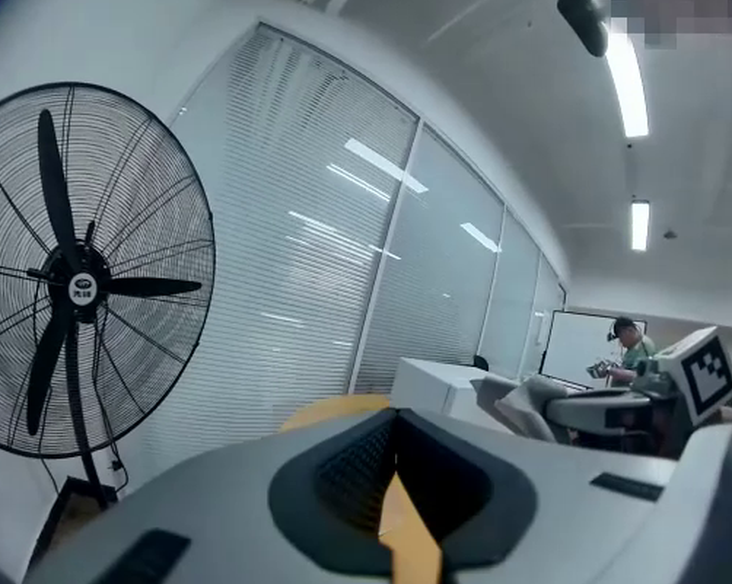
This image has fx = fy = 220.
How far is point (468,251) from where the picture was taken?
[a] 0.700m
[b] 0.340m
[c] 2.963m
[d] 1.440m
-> [d]
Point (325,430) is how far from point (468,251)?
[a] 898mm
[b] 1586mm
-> [b]
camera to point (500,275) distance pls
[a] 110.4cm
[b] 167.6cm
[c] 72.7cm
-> [b]
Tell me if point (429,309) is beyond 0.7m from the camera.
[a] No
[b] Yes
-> [b]
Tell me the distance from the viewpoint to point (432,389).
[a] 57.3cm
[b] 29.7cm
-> [a]
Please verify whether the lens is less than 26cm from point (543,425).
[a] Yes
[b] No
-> [a]
